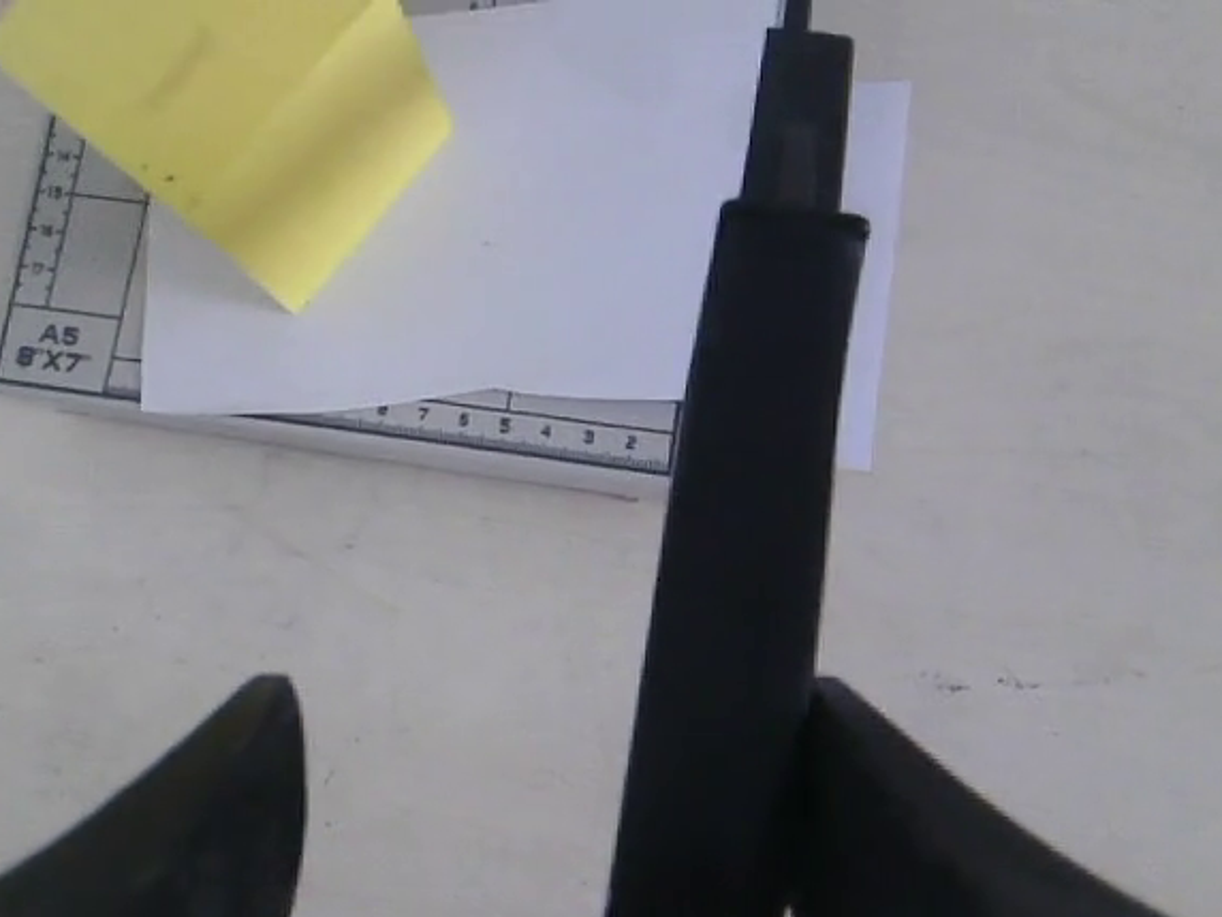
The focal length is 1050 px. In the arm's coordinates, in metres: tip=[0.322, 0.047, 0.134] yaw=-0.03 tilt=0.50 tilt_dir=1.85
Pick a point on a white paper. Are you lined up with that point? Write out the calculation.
White paper: at (541, 261)
Where the gripper would land: (628, 670)
Offset right in the picture ≈ -0.019 m
Offset up in the picture ≈ 0.098 m
Picture right, in the arm's axes = (cos(yaw), sin(yaw)) = (cos(-0.03), sin(-0.03)) = (1.000, -0.030)
Picture up, in the arm's axes = (-sin(yaw), cos(yaw)) = (0.030, 1.000)
Move = offset right × picture right + offset up × picture up = -0.019 × (1.000, -0.030) + 0.098 × (0.030, 1.000) = (-0.016, 0.099) m
Target = tip + move = (0.322, 0.047) + (-0.016, 0.099) = (0.306, 0.146) m
Distance to move = √((-0.016)² + 0.099²) = 0.100 m
Lined up (within 0.02 m)? 0.100 ≥ 0.02, so no
